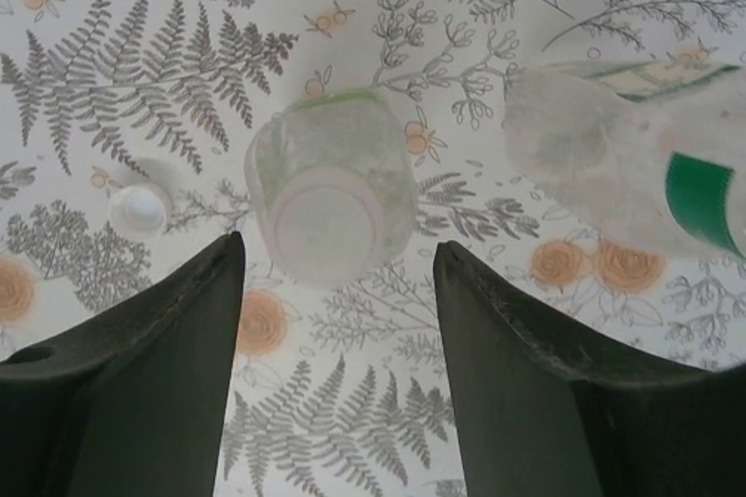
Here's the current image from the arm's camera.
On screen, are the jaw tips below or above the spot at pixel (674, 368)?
Above.
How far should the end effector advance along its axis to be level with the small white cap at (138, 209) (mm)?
108 millimeters.
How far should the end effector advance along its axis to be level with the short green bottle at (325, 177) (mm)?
19 millimeters.
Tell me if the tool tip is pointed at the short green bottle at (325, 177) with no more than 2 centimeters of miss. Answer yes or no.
Yes.
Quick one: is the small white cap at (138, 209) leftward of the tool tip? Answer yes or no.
Yes.
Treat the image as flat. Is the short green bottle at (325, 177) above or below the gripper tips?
Above.
